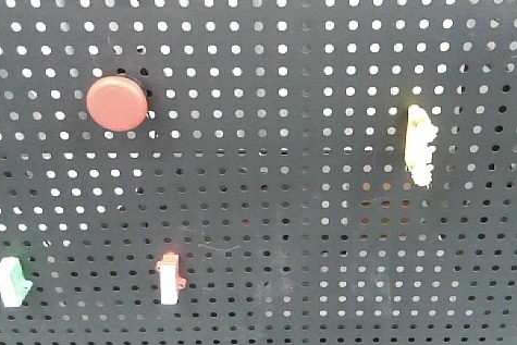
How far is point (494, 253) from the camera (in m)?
0.446
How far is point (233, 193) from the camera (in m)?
0.415
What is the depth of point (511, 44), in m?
0.368
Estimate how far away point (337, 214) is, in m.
0.426
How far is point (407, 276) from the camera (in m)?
0.451
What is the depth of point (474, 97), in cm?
38.5
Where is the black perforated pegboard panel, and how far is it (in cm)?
(283, 49), 36.6 cm
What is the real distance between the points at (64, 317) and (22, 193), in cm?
12.5
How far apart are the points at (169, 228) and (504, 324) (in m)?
0.305
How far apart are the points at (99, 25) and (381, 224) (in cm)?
25.4
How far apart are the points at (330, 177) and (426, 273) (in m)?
0.123
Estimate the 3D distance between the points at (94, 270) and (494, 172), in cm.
33.3
